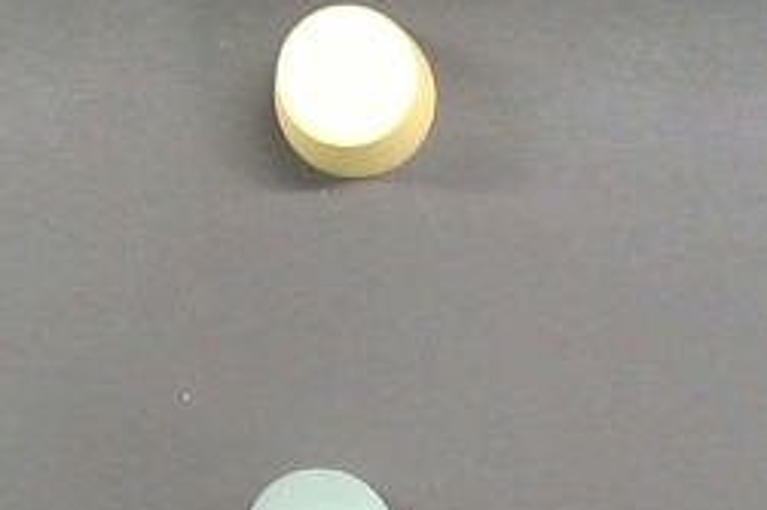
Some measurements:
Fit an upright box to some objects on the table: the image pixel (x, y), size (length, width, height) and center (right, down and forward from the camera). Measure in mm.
white round object: [355, 96]; [65, 62, 91]; [-10, -68, 531] mm

